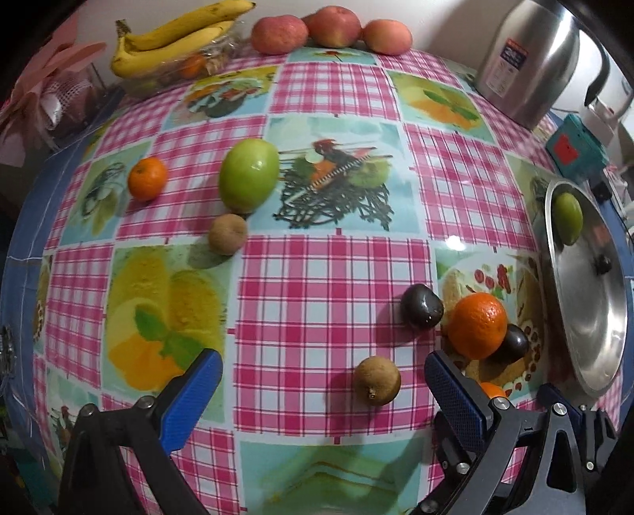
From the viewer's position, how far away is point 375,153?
17.1cm

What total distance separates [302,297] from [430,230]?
3.86 inches

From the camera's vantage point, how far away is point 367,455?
0.117 meters

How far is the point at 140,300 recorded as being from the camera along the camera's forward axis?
13.8 cm

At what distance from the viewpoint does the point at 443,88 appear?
20.9 centimetres

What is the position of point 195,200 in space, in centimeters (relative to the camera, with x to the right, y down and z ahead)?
(-9.4, -5.9, 15.9)

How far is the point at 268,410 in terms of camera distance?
12.4 centimetres

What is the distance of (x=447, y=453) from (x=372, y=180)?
0.179 metres

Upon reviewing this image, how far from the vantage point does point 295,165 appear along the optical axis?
167 millimetres

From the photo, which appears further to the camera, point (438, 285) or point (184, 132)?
point (184, 132)

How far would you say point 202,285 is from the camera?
14.3cm

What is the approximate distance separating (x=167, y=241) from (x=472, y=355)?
8.39 inches

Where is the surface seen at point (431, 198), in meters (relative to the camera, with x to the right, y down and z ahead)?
(0.083, -0.061, 0.163)

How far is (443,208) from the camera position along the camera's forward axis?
16.1cm

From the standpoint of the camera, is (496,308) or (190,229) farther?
(190,229)

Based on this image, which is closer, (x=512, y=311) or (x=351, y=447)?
(x=351, y=447)

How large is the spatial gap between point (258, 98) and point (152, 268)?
0.189 m

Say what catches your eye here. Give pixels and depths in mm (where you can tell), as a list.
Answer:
- dark plum (421,306): 123 mm
- small brown fruit (377,380): 109 mm
- green apple (249,174): 127 mm
- teal box (574,144)
- steel kettle (527,59)
